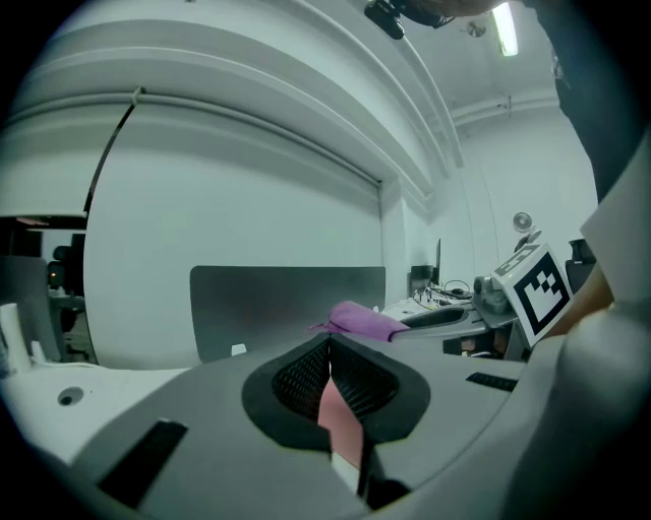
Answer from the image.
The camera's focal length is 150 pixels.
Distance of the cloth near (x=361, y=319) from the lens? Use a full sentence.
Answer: Along the camera's viewing axis, the cloth near (x=361, y=319) is 7.1 in out.
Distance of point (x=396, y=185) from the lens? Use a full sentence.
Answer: Along the camera's viewing axis, point (x=396, y=185) is 47.3 in out.
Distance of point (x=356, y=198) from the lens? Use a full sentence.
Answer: Along the camera's viewing axis, point (x=356, y=198) is 43.0 in out.
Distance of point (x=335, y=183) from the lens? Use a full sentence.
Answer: Along the camera's viewing axis, point (x=335, y=183) is 37.5 in out.
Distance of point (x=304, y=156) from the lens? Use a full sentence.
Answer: Along the camera's viewing axis, point (x=304, y=156) is 31.5 in out.
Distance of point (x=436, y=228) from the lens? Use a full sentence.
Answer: Along the camera's viewing axis, point (x=436, y=228) is 70.9 in out.
